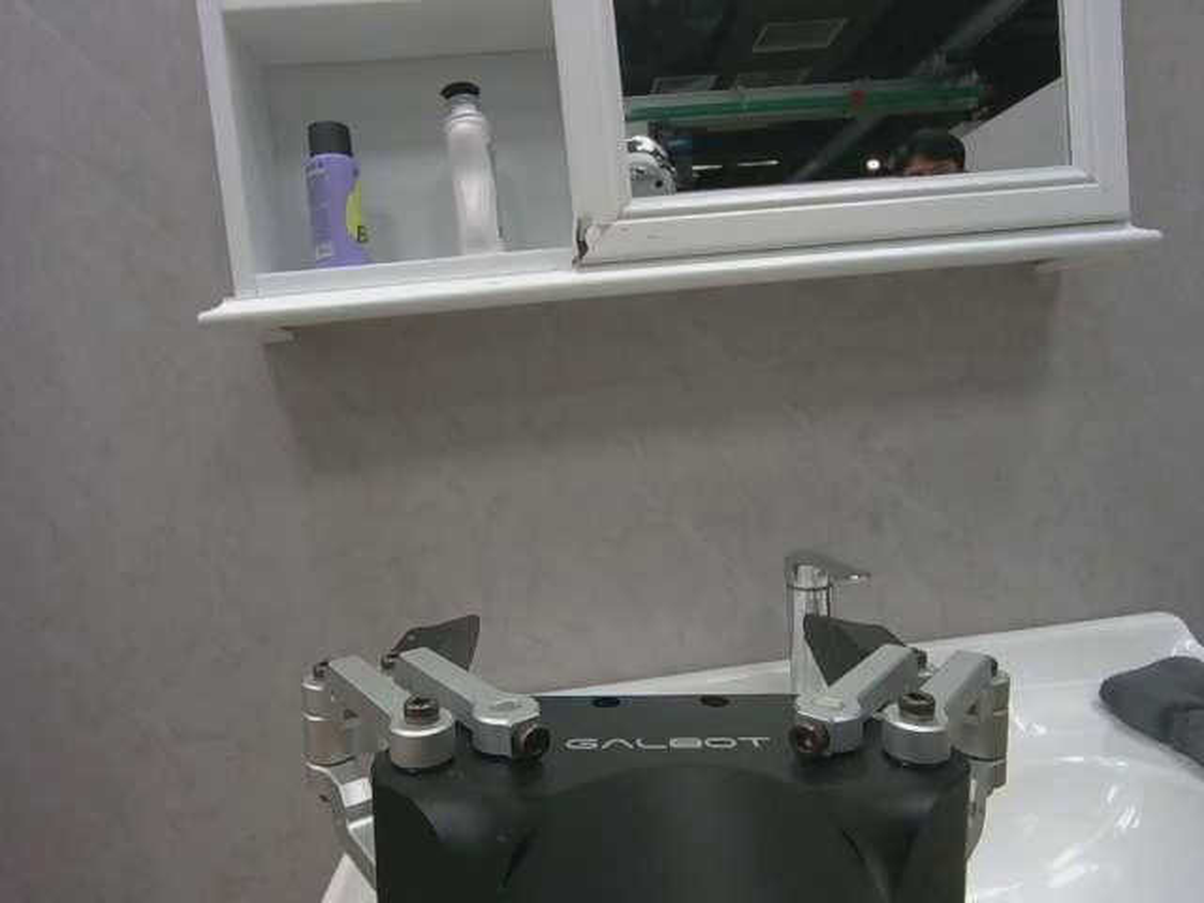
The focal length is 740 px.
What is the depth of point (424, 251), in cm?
68.9
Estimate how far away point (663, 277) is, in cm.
59.5
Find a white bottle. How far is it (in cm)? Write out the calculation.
Position in the image: (465, 126)
Edges: (462, 84), (481, 252)
Size in the image = √((481 - 462)² + (252 - 84)²) = 169 px
Physical size ≈ 14.1 cm
Depth = focal length · physical size / size in the image = 740 · 14.1 / 169 = 61.7 cm
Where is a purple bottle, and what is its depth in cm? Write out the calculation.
Position in the image: (332, 170)
Edges: (329, 123), (342, 265)
Size in the image = √((342 - 329)² + (265 - 123)²) = 143 px
Physical size ≈ 11.5 cm
Depth = focal length · physical size / size in the image = 740 · 11.5 / 143 = 59.5 cm
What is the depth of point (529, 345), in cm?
70.1
